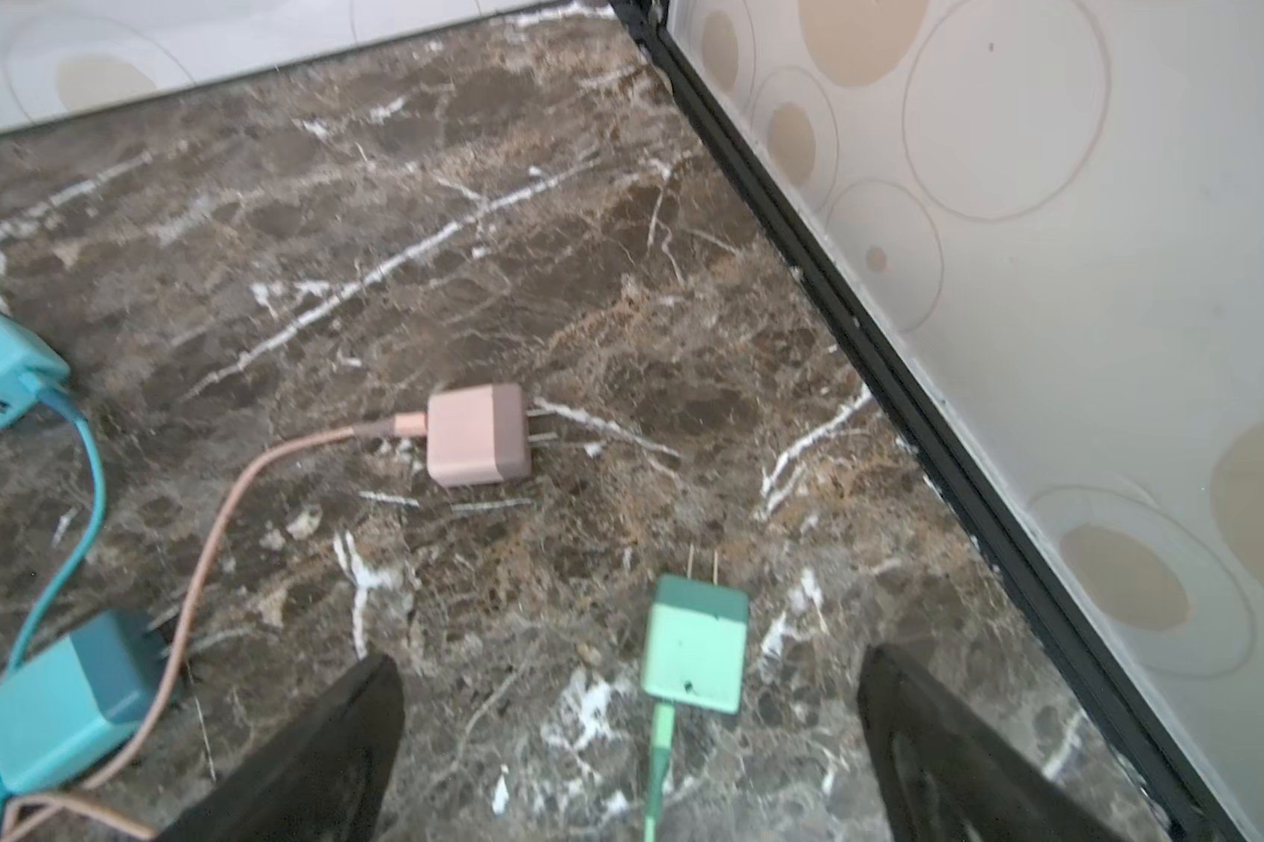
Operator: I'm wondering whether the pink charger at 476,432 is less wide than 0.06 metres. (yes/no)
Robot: yes
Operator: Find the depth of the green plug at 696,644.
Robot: Roughly 21.3 centimetres.
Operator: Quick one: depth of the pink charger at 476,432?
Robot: About 24.2 centimetres from the camera.
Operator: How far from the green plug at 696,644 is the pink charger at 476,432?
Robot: The distance is about 13.3 centimetres.
